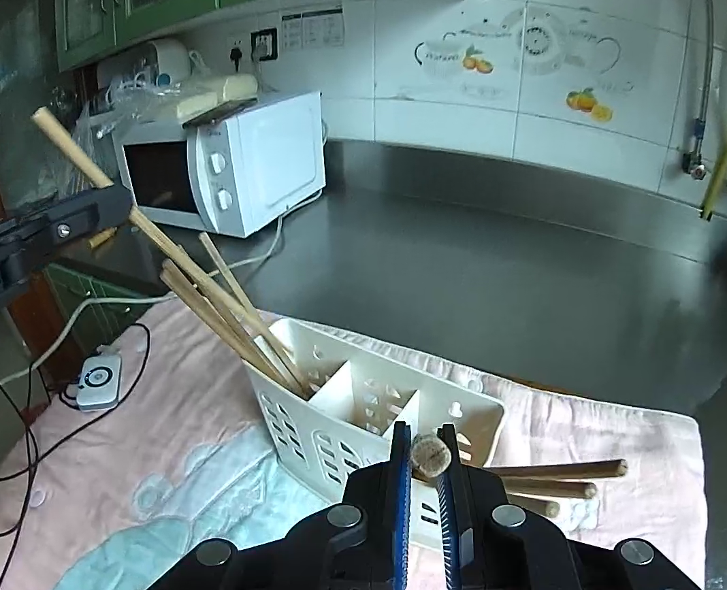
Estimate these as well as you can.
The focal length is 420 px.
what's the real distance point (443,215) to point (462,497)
84.5 centimeters
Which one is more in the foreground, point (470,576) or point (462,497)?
point (470,576)
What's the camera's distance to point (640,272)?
67.9 centimeters
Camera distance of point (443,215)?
88.5 centimeters
